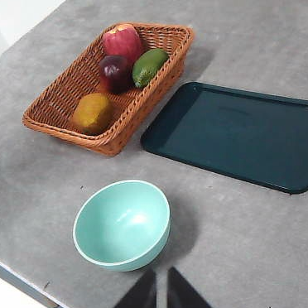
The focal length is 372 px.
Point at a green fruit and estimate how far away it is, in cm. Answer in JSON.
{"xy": [151, 67], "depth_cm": 61.6}
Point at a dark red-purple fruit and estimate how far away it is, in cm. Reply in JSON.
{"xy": [112, 74], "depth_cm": 63.1}
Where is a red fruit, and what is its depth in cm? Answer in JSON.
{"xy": [121, 42], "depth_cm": 66.1}
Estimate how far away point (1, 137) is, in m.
0.70
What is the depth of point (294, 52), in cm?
63.5
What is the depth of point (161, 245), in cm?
41.3
